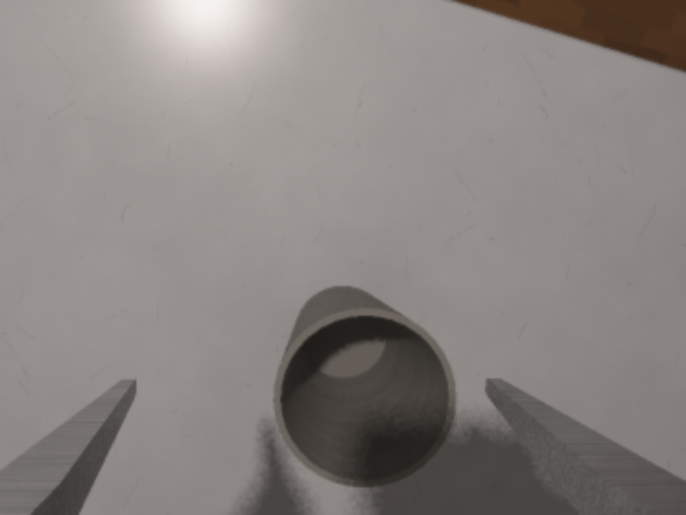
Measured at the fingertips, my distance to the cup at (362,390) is 7.9 inches.
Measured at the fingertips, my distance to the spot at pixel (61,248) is 9.5 inches.
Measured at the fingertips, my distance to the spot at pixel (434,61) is 9.5 inches.
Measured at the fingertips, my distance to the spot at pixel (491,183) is 9.2 inches.
